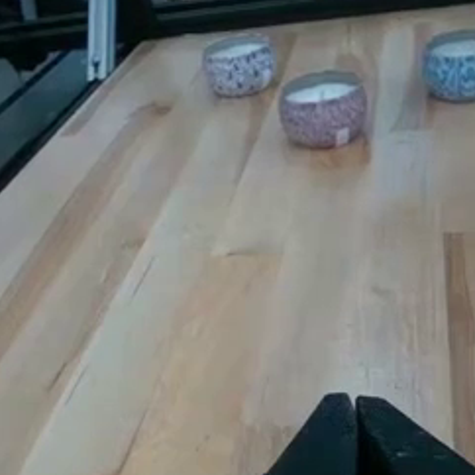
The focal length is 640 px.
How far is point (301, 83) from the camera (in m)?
0.461
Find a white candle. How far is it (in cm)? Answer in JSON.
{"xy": [336, 89], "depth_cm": 44.7}
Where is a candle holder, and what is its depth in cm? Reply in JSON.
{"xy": [240, 61], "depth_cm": 52.7}
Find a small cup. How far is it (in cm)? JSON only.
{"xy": [462, 55], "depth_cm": 44.4}
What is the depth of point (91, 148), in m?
0.513
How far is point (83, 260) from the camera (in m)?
0.388
